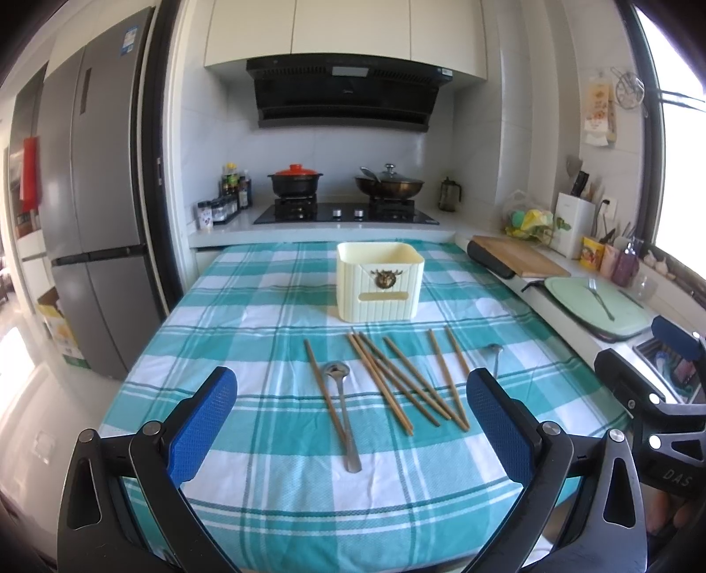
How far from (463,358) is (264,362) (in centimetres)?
33.7

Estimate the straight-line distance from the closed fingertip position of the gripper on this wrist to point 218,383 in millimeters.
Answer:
63

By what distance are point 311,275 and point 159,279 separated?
0.660 m

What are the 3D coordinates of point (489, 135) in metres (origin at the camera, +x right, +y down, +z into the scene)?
(0.627, -0.708, 0.969)

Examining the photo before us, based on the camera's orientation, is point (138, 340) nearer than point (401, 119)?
Yes

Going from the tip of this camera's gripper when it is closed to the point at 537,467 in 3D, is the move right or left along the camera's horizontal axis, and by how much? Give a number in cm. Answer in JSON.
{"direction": "right", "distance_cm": 5.3}

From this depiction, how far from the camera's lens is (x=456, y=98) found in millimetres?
1166

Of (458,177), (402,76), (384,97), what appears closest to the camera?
(402,76)

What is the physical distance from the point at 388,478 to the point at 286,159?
145.9 centimetres

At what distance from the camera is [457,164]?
131.1 cm

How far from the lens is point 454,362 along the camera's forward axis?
1.425ft

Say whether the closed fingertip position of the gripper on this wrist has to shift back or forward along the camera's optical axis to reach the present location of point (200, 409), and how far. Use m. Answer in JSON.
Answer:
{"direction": "back", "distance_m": 0.054}

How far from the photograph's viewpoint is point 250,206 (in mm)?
1351

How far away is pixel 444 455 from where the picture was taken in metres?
0.277

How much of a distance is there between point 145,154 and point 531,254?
1.345m

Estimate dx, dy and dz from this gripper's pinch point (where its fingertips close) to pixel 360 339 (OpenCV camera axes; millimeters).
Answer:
(18, 48, 345)

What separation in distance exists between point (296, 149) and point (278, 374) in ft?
4.189

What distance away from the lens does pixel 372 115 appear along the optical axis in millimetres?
1171

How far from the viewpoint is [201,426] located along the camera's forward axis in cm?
7.6

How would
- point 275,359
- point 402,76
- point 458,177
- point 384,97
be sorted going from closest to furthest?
point 275,359, point 402,76, point 384,97, point 458,177

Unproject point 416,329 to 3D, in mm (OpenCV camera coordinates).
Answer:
(128, 73, 522)

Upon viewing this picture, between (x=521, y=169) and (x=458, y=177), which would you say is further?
(x=458, y=177)

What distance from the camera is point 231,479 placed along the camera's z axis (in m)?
0.233

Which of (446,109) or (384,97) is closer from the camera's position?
(384,97)

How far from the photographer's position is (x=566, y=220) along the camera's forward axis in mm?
806

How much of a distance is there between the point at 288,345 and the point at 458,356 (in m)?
0.302

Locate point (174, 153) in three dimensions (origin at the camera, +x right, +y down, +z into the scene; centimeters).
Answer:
(-60.2, -47.4, 70.1)
